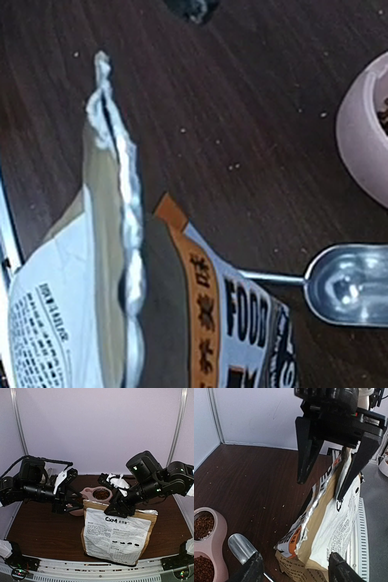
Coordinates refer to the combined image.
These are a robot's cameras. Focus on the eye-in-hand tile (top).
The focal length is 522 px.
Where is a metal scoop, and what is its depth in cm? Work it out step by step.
Pixel: (384, 287)
Endpoints: (353, 244), (353, 327)
Apparent size = 327 - 244 = 83 px
True size ≈ 5.9 cm
Distance = focal length · true size / apparent size = 522 · 5.9 / 83 = 37.1 cm
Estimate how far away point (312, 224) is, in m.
0.411
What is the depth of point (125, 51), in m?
0.493
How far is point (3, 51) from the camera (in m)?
0.508
